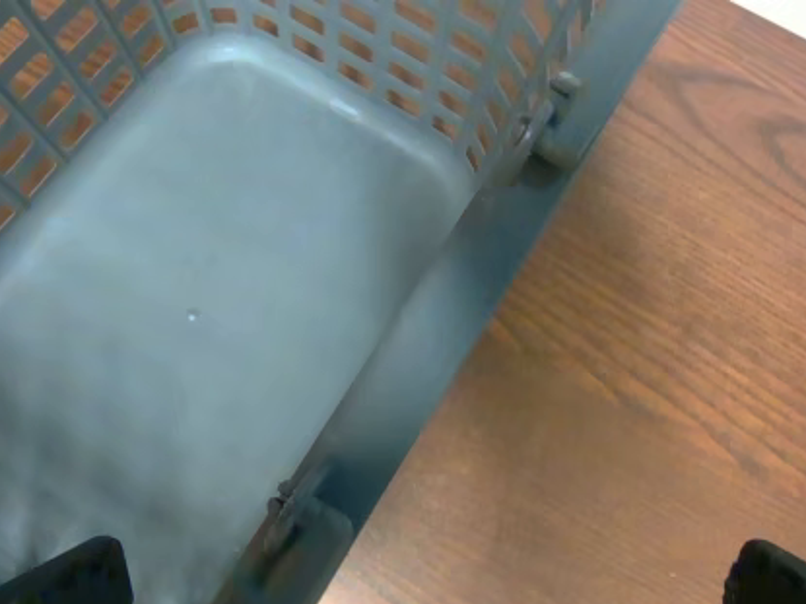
To reach the basket at pixel (123, 379), the hand has to go left.
The along-axis distance from the fingertips to the basket at pixel (123, 379) works out to 27.3 cm.
